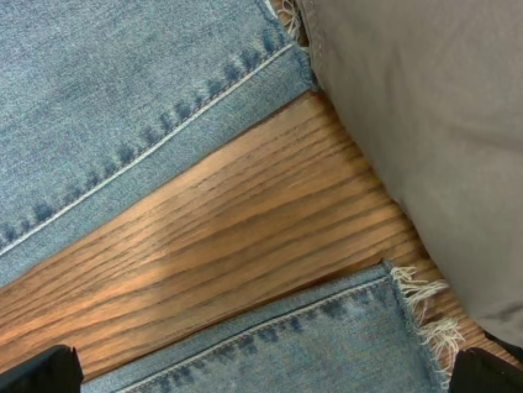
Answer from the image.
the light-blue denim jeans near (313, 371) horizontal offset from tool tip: 2.4 centimetres right
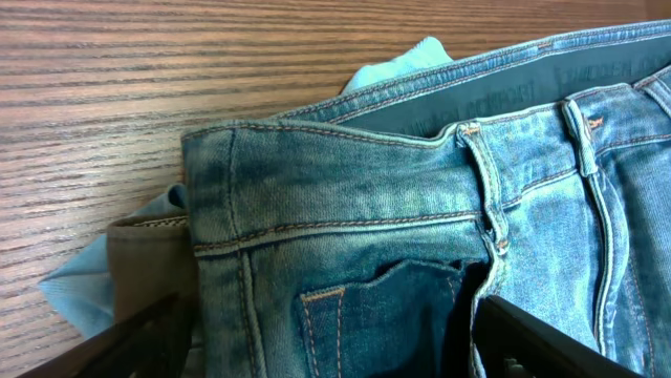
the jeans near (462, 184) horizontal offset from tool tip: 4.7 centimetres right
